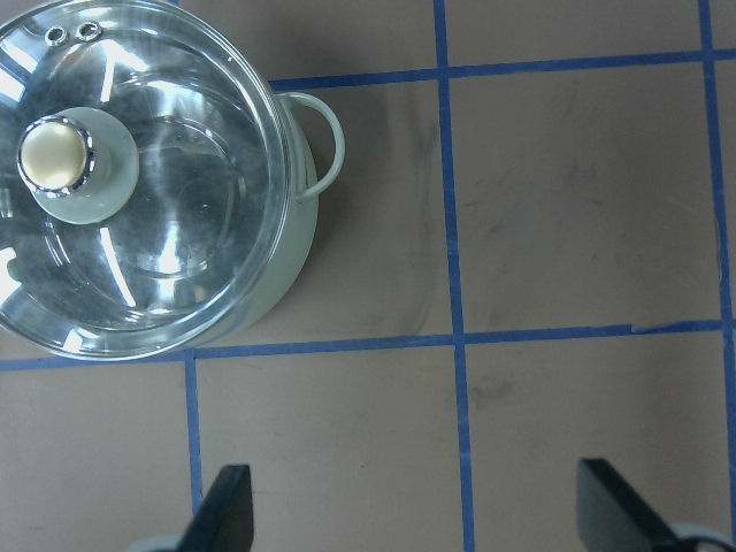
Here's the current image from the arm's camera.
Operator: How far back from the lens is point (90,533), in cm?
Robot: roughly 48.3 centimeters
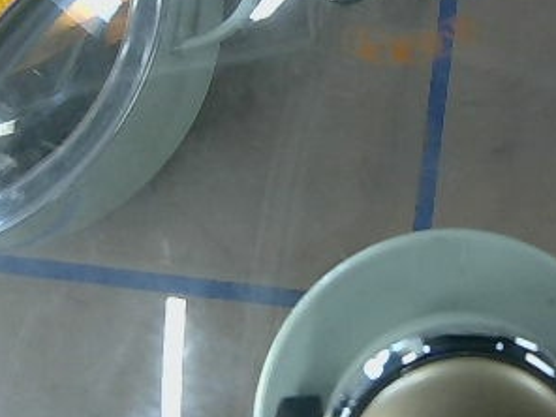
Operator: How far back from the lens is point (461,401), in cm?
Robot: roughly 13.0 centimeters
